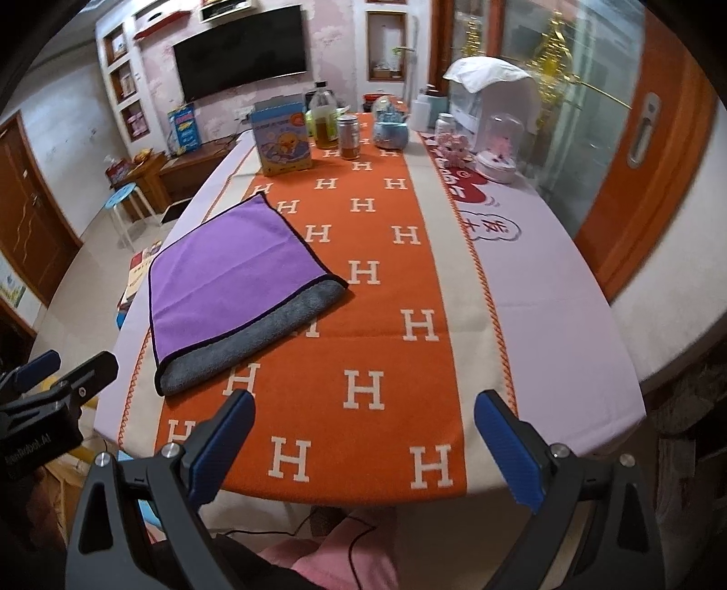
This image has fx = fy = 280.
Estimate the real-world distance between the spot at (172,197) and the spot at (282,490). Use cm.
Answer:
Looks like 271.9 cm.
How far does the camera sit from the spot at (282,490), in cm?
Answer:
It's roughly 23.8 cm from the lens.
I'd like the distance from the camera to the spot at (406,408). Use cm.
Answer:
Roughly 28.9 cm from the viewpoint.
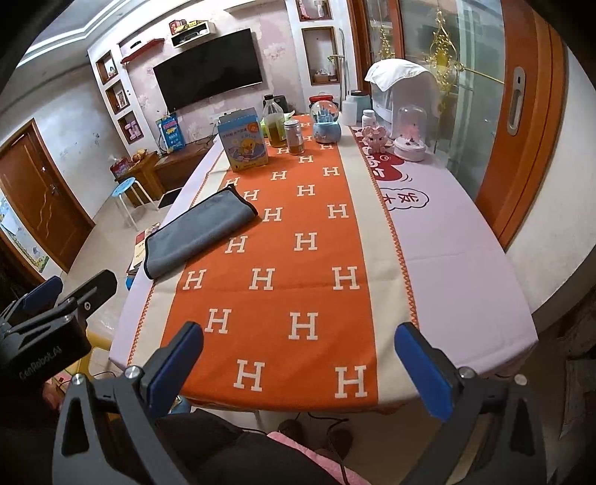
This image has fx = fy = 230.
Estimate the real-world distance between the spot at (351,156) and the spot at (189,75). Use cm.
Answer:
Looks like 219.3 cm.
How far does the camera sit from the spot at (189,75), in cm?
Answer:
It's roughly 155.8 cm from the lens.
I'd like the distance from the camera to the spot at (330,202). Use cm.
Answer:
Roughly 51.7 cm from the viewpoint.
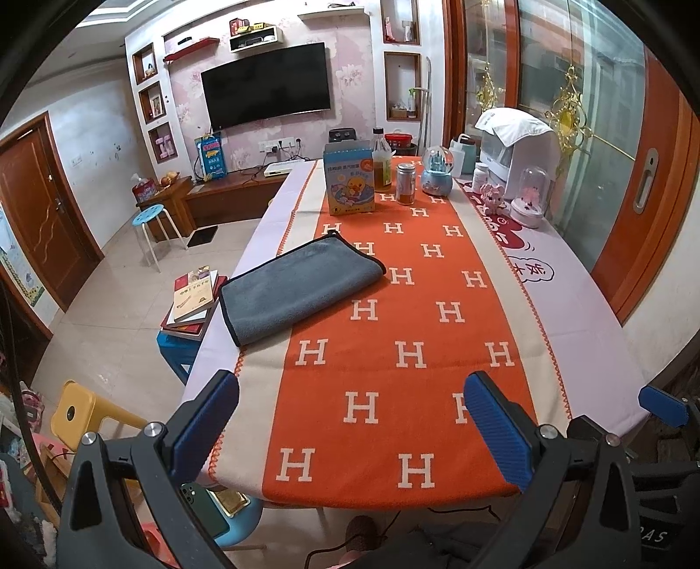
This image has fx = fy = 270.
Estimate the real-world distance between the spot at (463,317) and the spot at (229,480). Use cm.
Answer:
Looks like 44.1 cm.
How far does the camera sit from the spot at (229,480), in cm?
Answer:
It's roughly 26.9 cm from the lens.
I'd like the distance from the camera to the spot at (463,317). Use cm.
Answer:
Roughly 43.3 cm from the viewpoint.
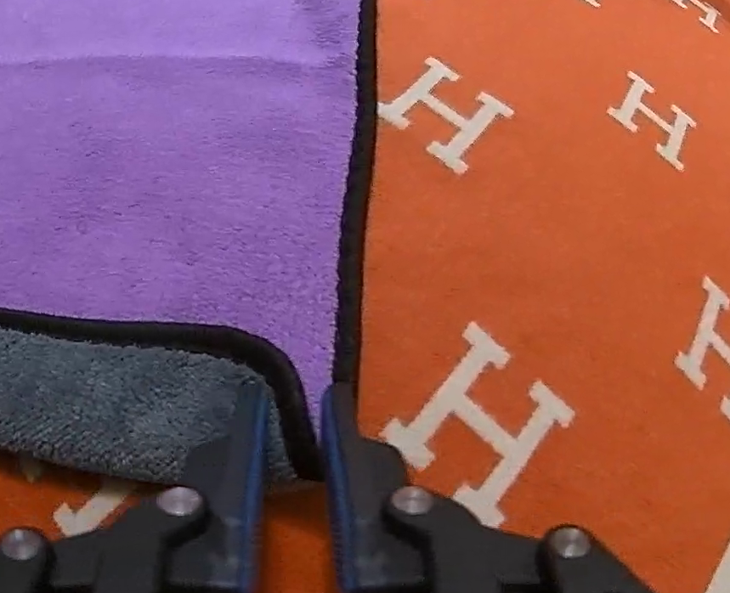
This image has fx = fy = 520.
Estimate the real-world distance between the spot at (540,376) and the spot at (297,14). Use cm.
Answer:
Looks like 17.9 cm.
How far does the camera sit from the spot at (177,546), in cm?
Answer:
It's roughly 6.9 cm from the lens.
I'd like the distance from the camera to the spot at (495,548). Use cm.
Answer:
Roughly 7.6 cm from the viewpoint.
